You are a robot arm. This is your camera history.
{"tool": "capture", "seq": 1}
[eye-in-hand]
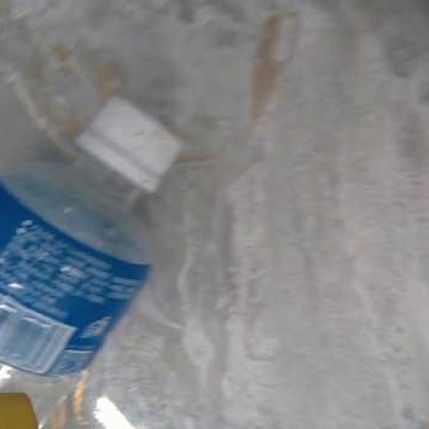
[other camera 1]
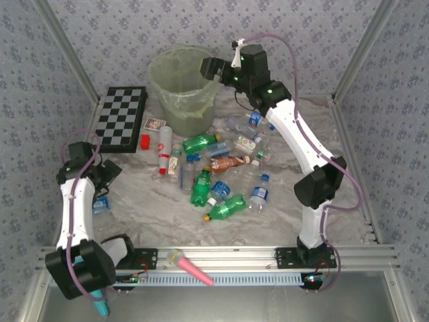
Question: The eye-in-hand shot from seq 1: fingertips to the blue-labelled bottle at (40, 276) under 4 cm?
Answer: no

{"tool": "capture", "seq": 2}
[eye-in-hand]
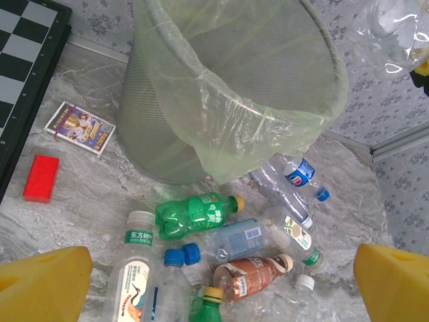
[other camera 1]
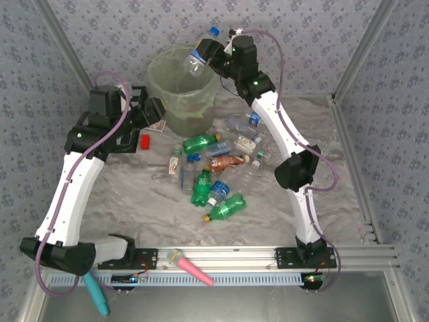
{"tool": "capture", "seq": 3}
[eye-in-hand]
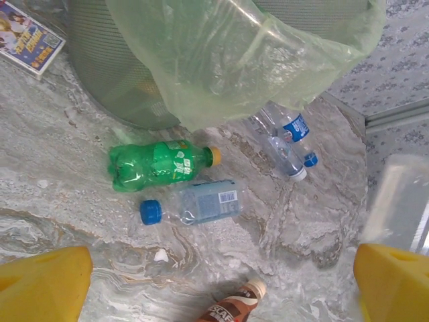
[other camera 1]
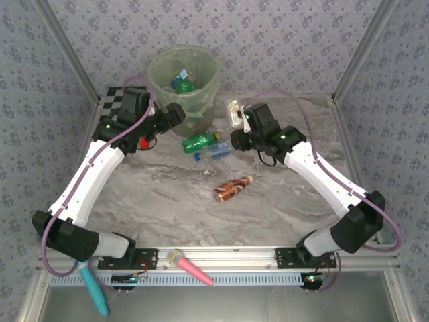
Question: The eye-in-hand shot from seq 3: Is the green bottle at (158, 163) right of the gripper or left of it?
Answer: left

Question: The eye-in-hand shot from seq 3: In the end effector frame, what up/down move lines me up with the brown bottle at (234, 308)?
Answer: down: 28.4 cm

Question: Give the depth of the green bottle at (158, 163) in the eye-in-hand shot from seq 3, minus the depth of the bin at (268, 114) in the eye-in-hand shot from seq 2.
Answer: 10.8 cm

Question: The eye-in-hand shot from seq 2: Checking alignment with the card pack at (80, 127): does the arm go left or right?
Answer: left

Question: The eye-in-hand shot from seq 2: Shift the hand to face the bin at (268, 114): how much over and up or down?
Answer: right: 4.1 cm, up: 1.0 cm

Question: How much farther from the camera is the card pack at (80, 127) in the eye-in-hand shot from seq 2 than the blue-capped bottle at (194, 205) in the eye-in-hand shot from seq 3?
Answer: 6.2 cm

